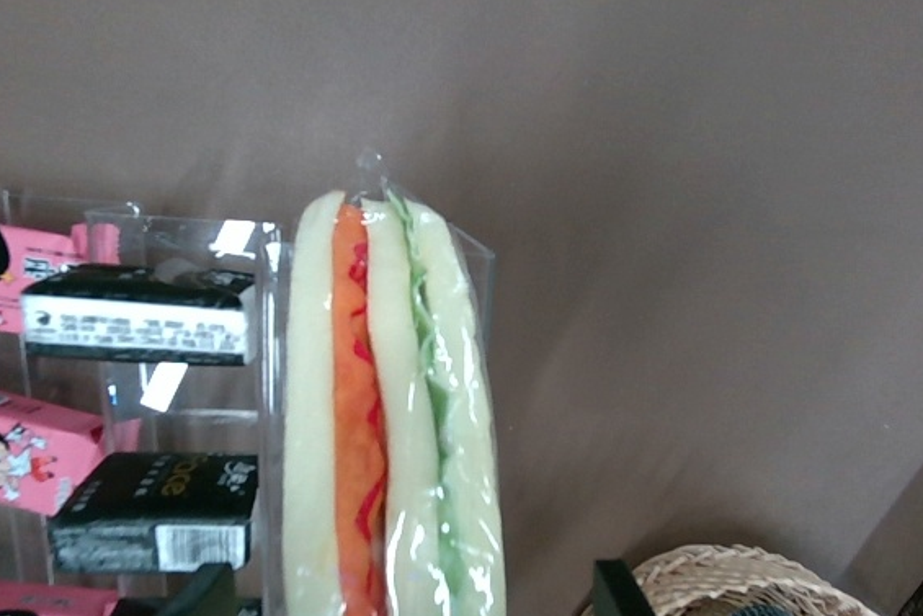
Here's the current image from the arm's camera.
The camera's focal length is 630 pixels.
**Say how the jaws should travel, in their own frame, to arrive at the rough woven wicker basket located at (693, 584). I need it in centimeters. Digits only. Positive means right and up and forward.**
[+14.5, -10.9, +19.9]

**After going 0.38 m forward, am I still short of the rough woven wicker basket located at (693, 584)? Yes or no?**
no

